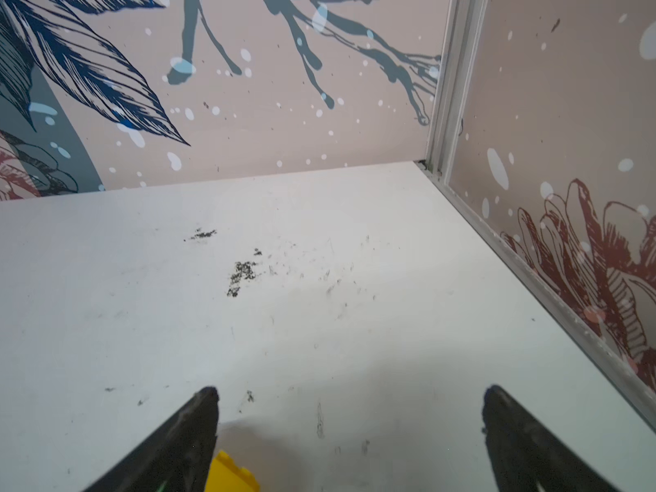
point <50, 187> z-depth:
464 mm.
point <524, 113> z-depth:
310 mm.
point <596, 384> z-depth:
193 mm.
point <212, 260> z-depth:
319 mm.
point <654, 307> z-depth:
208 mm.
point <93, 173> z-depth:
462 mm.
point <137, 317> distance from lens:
268 mm.
